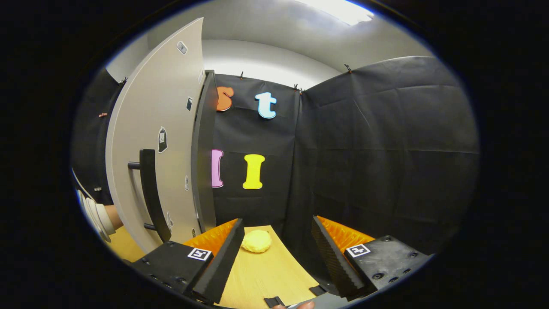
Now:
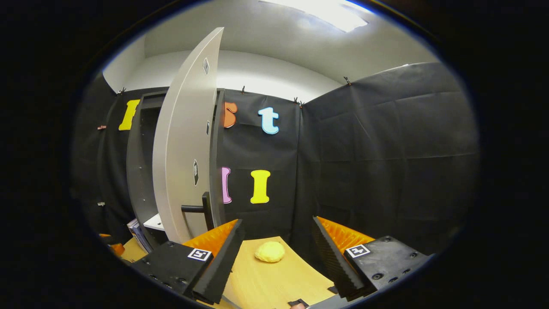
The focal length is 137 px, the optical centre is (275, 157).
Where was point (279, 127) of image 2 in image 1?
[276, 112]
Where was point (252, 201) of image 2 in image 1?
[244, 186]
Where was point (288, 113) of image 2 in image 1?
[287, 99]
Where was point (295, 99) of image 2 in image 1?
[295, 86]
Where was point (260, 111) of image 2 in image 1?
[257, 96]
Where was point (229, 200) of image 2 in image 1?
[220, 184]
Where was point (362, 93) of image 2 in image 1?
[363, 80]
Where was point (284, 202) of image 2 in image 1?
[278, 189]
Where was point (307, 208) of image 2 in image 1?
[302, 197]
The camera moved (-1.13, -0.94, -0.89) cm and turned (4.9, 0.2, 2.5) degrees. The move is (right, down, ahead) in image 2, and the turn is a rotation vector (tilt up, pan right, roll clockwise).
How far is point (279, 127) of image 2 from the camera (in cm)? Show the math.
In image 1: (276, 112)
Lens distortion: too large to triangulate
Depth ≈ 29.8 cm
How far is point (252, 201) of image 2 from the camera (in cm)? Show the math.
In image 1: (244, 186)
Lens distortion: too large to triangulate
Depth ≈ 26.5 cm
